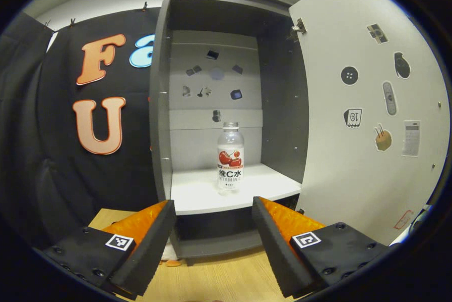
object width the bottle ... 0.064 meters
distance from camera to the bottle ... 0.370 meters
